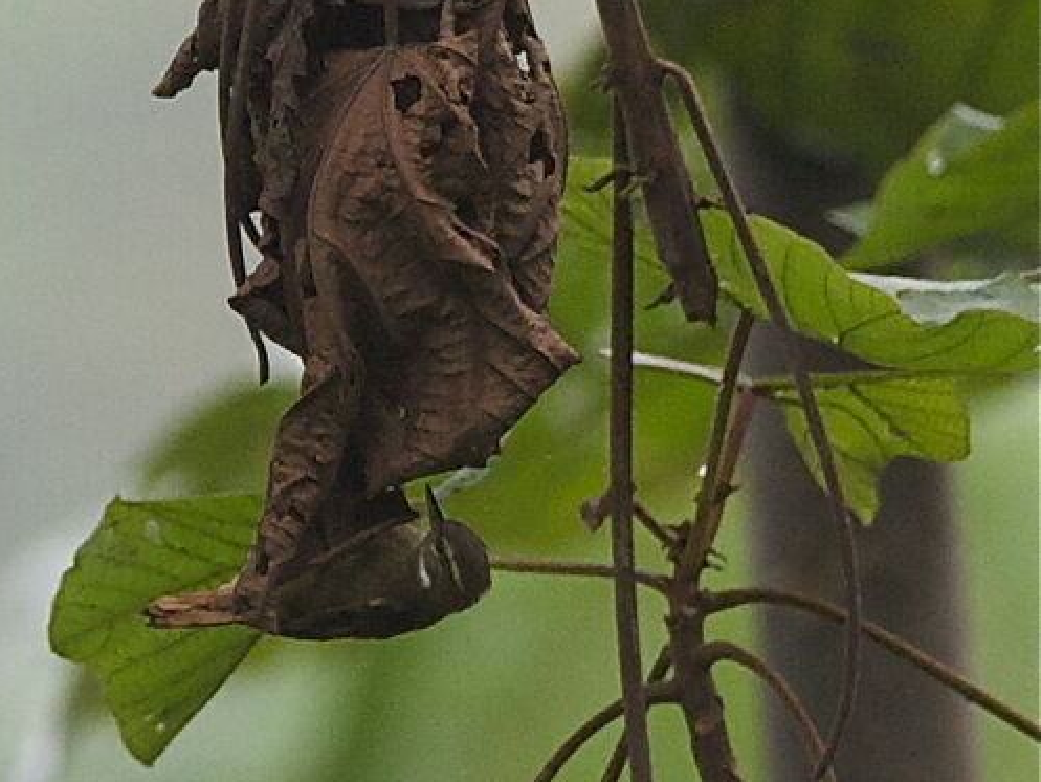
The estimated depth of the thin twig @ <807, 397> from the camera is 4.0 ft.
